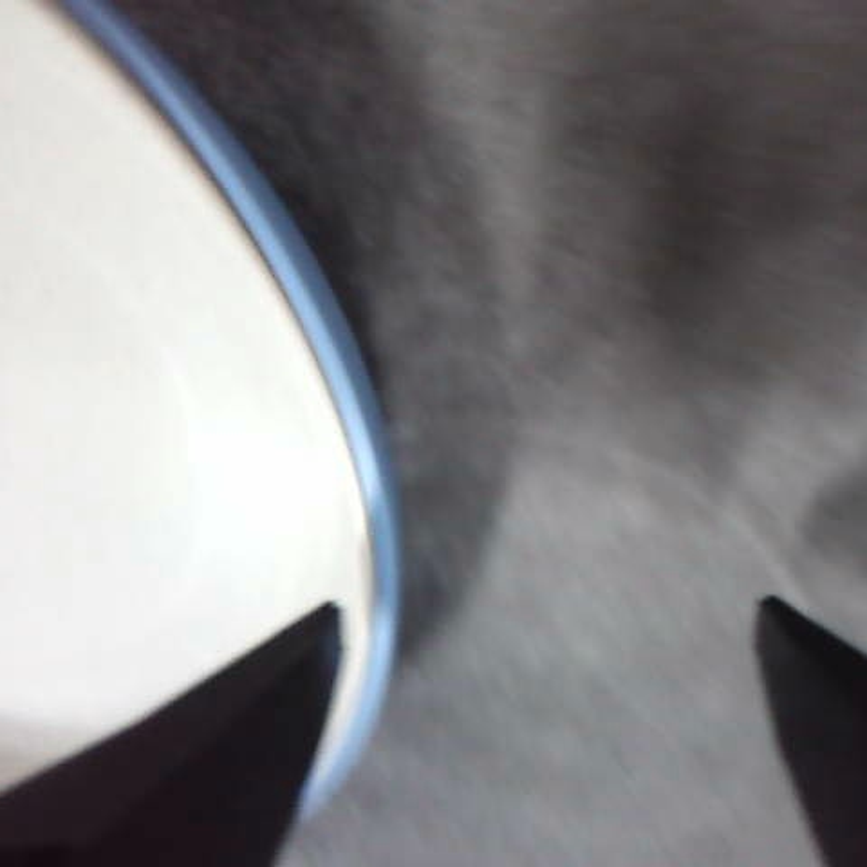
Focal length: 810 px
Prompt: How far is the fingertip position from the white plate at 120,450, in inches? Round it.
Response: 4 in

